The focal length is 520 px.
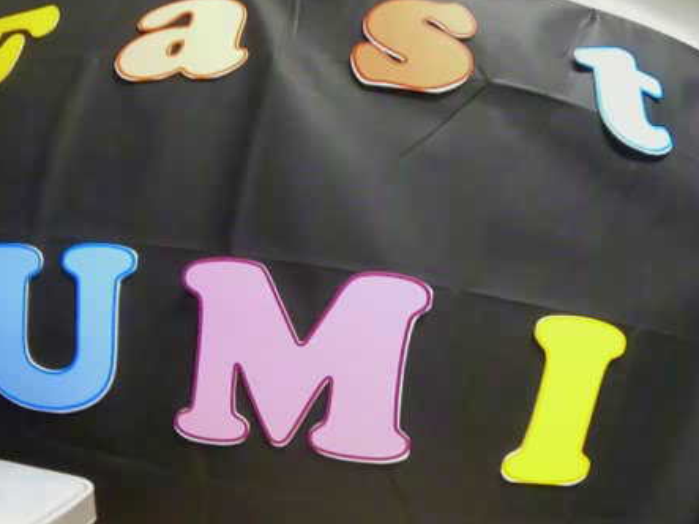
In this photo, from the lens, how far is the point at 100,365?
733mm

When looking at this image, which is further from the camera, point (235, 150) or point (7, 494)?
point (235, 150)

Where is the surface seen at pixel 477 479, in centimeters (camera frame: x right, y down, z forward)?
(21.3, 39.3, 73.4)

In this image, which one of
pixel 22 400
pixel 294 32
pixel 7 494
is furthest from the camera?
pixel 294 32

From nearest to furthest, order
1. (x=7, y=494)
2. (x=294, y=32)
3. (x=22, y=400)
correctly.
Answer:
(x=7, y=494)
(x=22, y=400)
(x=294, y=32)

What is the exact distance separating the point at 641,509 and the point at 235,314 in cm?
84.1

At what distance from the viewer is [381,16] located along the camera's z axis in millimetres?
924

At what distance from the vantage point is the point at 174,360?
743 mm

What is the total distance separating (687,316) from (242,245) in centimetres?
81.9

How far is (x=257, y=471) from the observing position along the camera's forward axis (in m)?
0.724

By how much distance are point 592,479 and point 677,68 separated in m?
1.101

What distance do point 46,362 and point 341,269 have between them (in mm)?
524

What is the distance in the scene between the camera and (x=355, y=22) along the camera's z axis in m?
0.900

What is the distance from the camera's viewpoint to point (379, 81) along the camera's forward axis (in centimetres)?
88.4

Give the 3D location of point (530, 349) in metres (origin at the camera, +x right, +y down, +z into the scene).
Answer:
(0.299, 0.152, 0.783)

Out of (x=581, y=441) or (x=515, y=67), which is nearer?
(x=581, y=441)

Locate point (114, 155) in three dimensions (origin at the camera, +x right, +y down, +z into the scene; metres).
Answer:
(-0.390, -0.227, 0.785)

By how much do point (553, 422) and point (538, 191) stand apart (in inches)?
17.82

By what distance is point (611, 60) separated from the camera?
3.153 feet

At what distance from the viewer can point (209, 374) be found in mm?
736

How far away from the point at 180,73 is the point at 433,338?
689 millimetres

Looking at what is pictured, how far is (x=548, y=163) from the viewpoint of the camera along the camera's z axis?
33.97 inches

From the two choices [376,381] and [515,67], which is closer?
[376,381]
